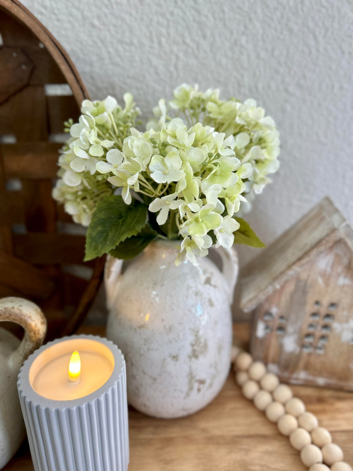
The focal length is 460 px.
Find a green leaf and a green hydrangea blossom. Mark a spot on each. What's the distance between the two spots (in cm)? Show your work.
Green leaf: pixel (113, 224), depth ≈ 42.2 cm
Green hydrangea blossom: pixel (229, 123), depth ≈ 45.5 cm
Gap across the image ≈ 15.0 cm
Depth gap = 45.5 − 42.2 = 3.3 cm
Total distance = √(gap across the image² + depth gap²) = √(15.0² + 3.3²) = 15.4 cm
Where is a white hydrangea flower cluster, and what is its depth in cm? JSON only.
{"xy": [183, 183], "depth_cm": 36.1}
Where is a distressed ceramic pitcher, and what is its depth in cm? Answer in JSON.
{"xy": [172, 327], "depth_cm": 44.7}
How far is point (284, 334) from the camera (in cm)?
54.1
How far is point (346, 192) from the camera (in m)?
0.615
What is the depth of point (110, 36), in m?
0.529
